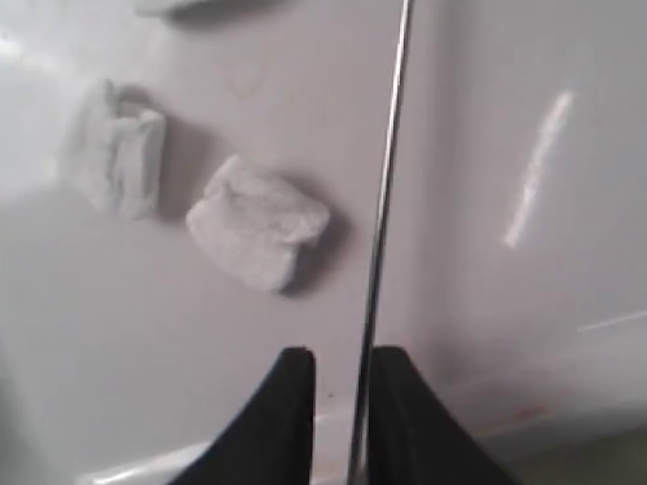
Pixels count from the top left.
Seen from the camera, of the spot at (529,353) and the spot at (219,462) the further one is the spot at (529,353).
By my estimate, the spot at (467,115) is 0.134 m from the camera.
The vector from the spot at (186,74) to the spot at (529,353) has a length of 0.098 m.
The spot at (135,111) is at a depth of 0.143 m.
The spot at (232,474) sits 0.076 m from the camera.
The distance between the lens and the spot at (186,74) is 0.145 m.
